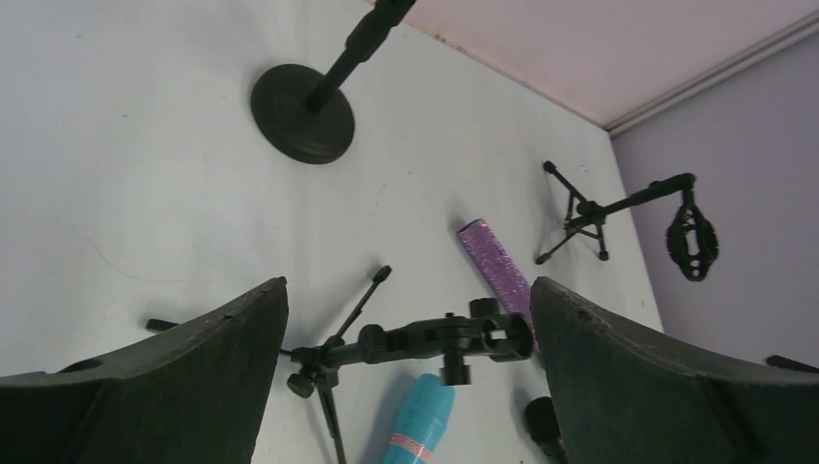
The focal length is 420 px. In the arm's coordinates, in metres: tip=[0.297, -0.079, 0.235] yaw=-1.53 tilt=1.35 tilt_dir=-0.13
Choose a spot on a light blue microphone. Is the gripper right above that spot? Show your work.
Light blue microphone: pixel (419, 429)
Where the gripper would land: (235, 358)
Error right in the picture ~ 0.151 m
Error up in the picture ~ -0.051 m
Picture right, in the arm's axes = (cos(yaw), sin(yaw)) = (cos(-1.53), sin(-1.53)) = (0.041, -0.999)
Picture up, in the arm's axes = (-sin(yaw), cos(yaw)) = (0.999, 0.041)
Move = error right * picture right + error up * picture up = 0.151 * (0.041, -0.999) + (-0.051) * (0.999, 0.041) = (-0.045, -0.153) m
Target = tip + move = (0.297, -0.079) + (-0.045, -0.153) = (0.252, -0.232) m
Distance to move = sqrt((-0.045)**2 + (-0.153)**2) = 0.159 m
Lined up (within 0.02 m)? 0.159 >= 0.02, so no
